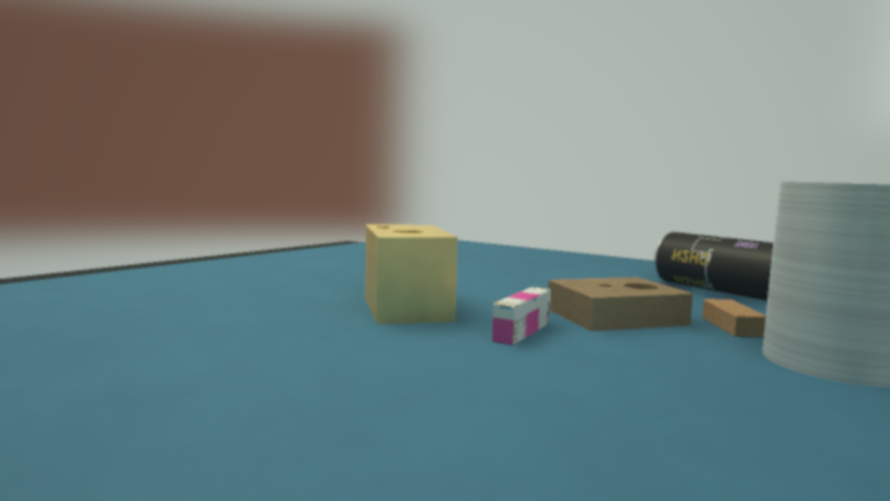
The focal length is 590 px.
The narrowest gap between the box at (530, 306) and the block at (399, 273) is 4.4 centimeters.
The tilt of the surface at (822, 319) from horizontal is 90 degrees.
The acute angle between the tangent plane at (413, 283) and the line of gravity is 0 degrees.
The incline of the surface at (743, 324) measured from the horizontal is 89 degrees.
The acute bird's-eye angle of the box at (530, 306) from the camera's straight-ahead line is 30 degrees.
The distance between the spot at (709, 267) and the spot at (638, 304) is 17.4 centimeters.
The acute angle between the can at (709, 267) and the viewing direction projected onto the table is 35 degrees.
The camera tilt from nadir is 83 degrees.
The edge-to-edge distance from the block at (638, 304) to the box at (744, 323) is 1.9 centimeters.
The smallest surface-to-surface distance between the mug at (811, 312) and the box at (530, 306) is 13.8 centimeters.
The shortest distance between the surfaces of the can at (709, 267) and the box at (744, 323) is 7.6 centimeters.
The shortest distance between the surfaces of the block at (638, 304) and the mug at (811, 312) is 5.8 centimeters.
